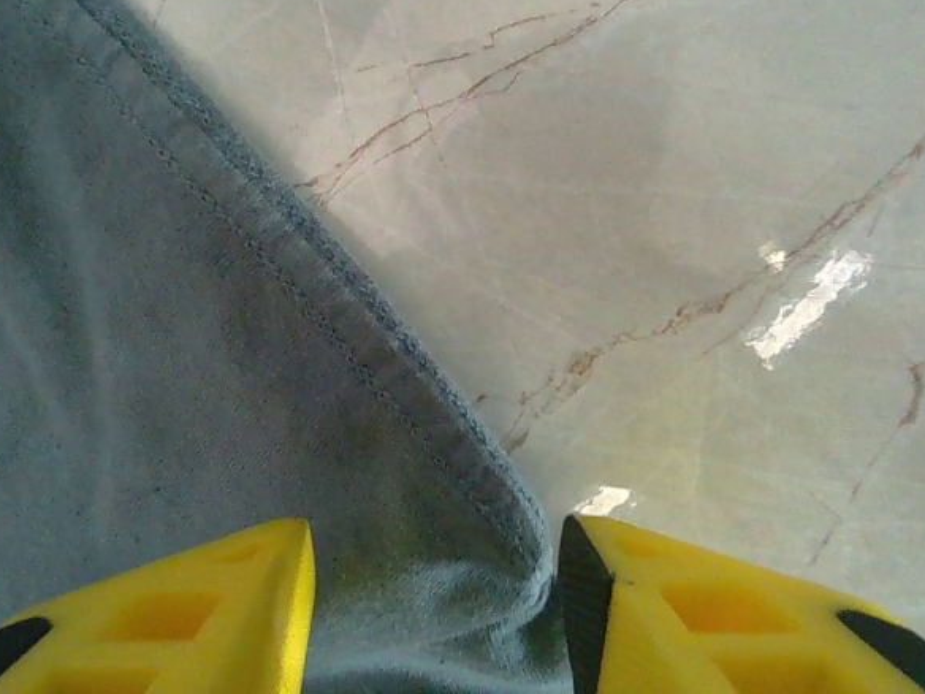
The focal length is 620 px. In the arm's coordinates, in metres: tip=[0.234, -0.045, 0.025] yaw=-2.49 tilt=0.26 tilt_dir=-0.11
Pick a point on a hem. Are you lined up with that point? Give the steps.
Hem: at (323, 266)
Where the gripper would land: (446, 516)
Gap right in the picture ≈ -0.020 m
Gap up in the picture ≈ 0.039 m
Picture right, in the arm's axes = (cos(yaw), sin(yaw)) = (cos(-2.49), sin(-2.49)) = (-0.795, -0.606)
Picture up, in the arm's axes = (-sin(yaw), cos(yaw)) = (0.606, -0.795)
Move = gap right · picture right + gap up · picture up = -0.020 · (-0.795, -0.606) + 0.039 · (0.606, -0.795) = (0.040, -0.019) m
Target = tip + move = (0.234, -0.045) + (0.040, -0.019) = (0.274, -0.064) m
Length of the move = √(0.040² + (-0.019)²) = 0.044 m
Lined up (within 0.02 m)? 0.044 ≥ 0.02, so no
